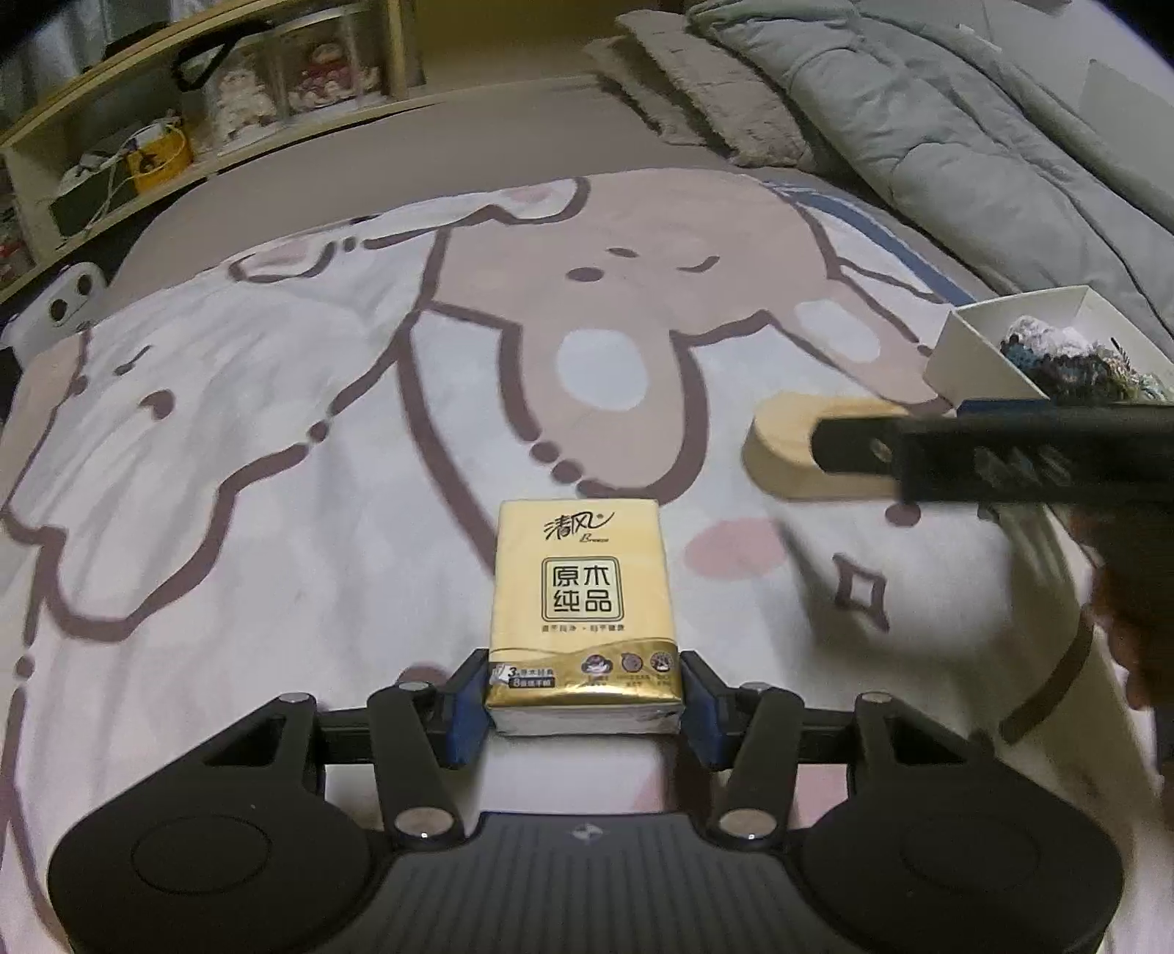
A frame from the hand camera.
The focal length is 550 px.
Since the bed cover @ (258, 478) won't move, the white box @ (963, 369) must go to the left in the image to meet it.
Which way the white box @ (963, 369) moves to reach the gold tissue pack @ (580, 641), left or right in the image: left.
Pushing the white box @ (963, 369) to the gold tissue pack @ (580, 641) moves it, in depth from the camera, closer
